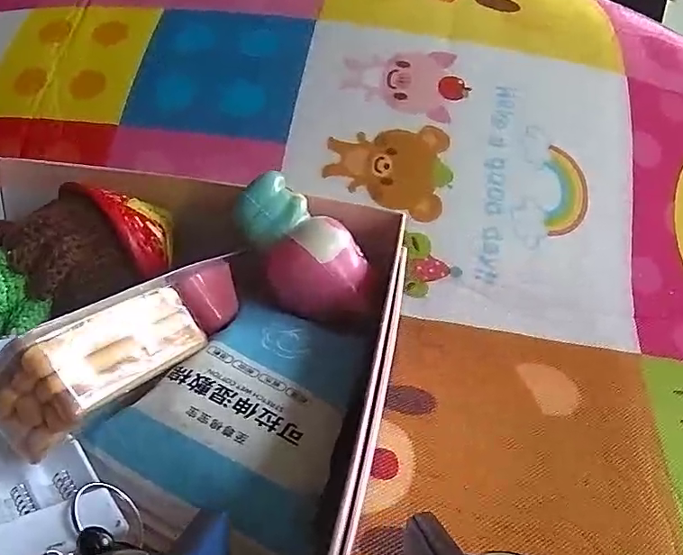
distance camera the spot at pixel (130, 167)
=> The camera is 35.9 centimetres from the spot at pixel (130, 167).
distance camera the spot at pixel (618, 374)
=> The camera is 30.4 centimetres from the spot at pixel (618, 374).
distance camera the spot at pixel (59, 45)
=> The camera is 38.9 centimetres from the spot at pixel (59, 45).
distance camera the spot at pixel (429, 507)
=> The camera is 22.9 centimetres from the spot at pixel (429, 507).
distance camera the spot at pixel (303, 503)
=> The camera is 17.4 centimetres from the spot at pixel (303, 503).
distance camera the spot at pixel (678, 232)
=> The camera is 35.7 centimetres from the spot at pixel (678, 232).
